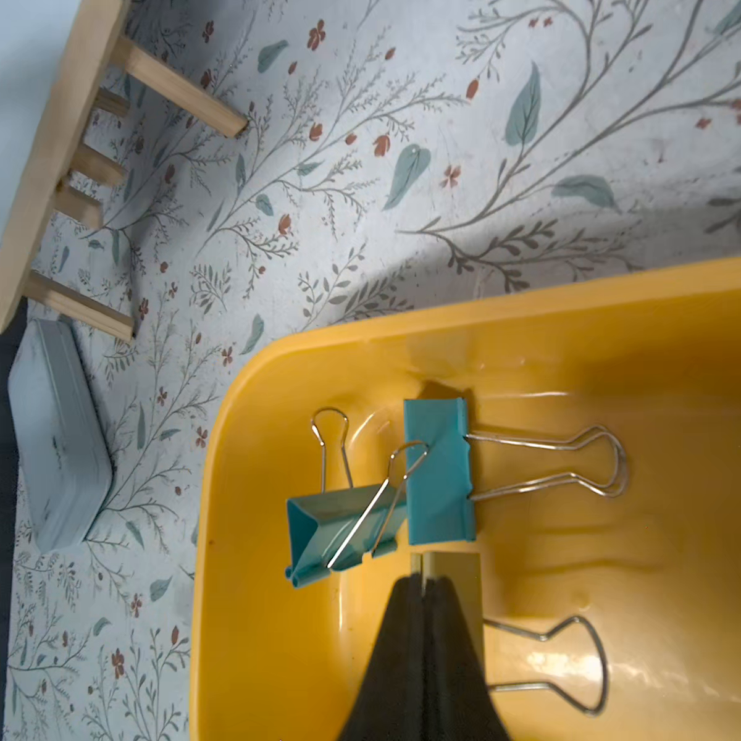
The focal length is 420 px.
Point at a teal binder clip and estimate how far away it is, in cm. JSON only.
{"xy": [443, 500], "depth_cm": 16.0}
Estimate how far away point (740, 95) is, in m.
0.139
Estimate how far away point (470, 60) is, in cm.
20.0
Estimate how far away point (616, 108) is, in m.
0.160
